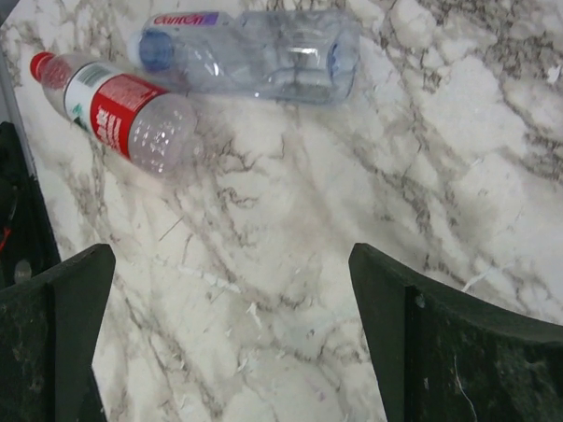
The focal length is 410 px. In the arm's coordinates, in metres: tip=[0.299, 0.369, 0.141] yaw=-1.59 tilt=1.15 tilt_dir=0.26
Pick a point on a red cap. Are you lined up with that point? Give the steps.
Red cap: pixel (42, 57)
Spot straight below the gripper: (338, 262)
Gap right in the image ≈ -0.262 m
Gap up in the image ≈ 0.198 m
Image right, in the arm's axes = (cos(yaw), sin(yaw)) = (cos(-1.59), sin(-1.59)) = (-0.019, -1.000)
Image up, in the arm's axes = (-sin(yaw), cos(yaw)) = (1.000, -0.019)
Move = gap right × image right + gap up × image up = -0.262 × (-0.019, -1.000) + 0.198 × (1.000, -0.019) = (0.203, 0.258) m
New position = tip + move = (0.299, 0.369) + (0.203, 0.258) = (0.502, 0.627) m
Length of the move = √(0.203² + 0.258²) = 0.328 m
Lined up (within 0.02 m)? 0.328 ≥ 0.02, so no
